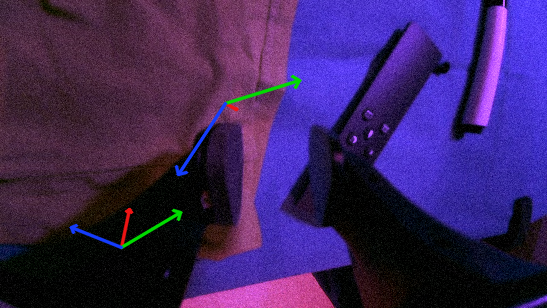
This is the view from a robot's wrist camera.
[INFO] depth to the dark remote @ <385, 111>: 0.17 metres
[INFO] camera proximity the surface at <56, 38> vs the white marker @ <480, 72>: The surface at <56, 38>
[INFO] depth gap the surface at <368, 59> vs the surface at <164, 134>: 0.03 metres
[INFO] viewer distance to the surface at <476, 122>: 0.19 metres
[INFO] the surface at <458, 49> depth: 0.19 metres
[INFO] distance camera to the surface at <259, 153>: 0.16 metres
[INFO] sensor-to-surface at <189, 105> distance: 0.14 metres
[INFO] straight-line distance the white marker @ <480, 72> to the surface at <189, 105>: 0.23 metres
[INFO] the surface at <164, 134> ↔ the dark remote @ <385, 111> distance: 0.15 metres
